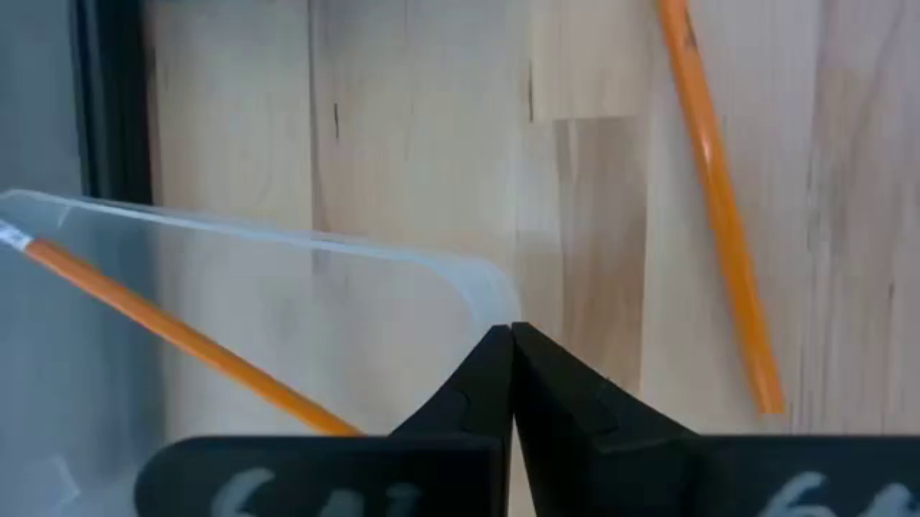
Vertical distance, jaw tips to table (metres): 0.06
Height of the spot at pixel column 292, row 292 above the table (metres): 0.00
